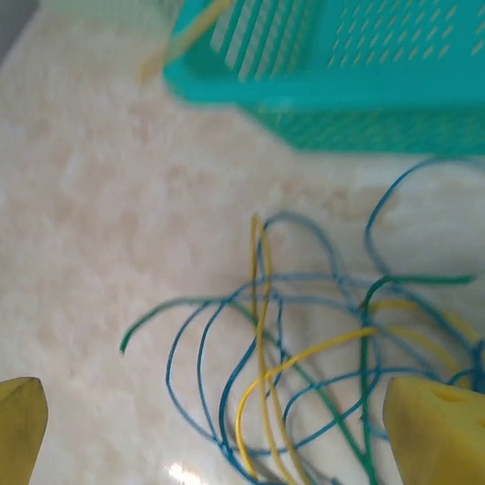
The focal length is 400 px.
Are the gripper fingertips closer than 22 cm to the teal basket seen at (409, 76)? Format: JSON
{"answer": true}
